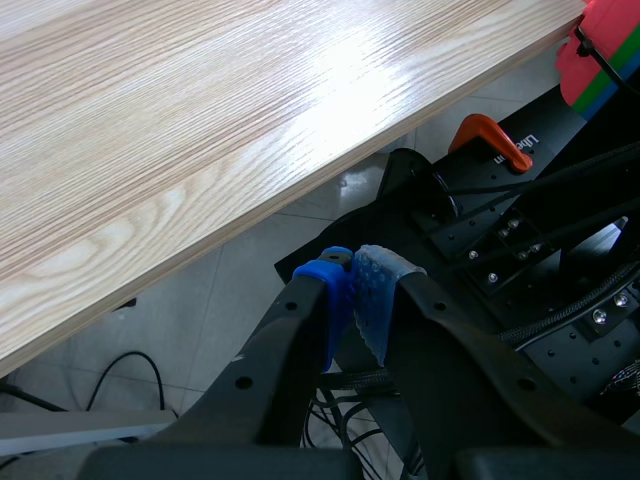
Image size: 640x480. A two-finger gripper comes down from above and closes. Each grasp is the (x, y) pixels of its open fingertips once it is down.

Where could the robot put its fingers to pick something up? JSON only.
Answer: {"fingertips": [[468, 144], [518, 137]]}

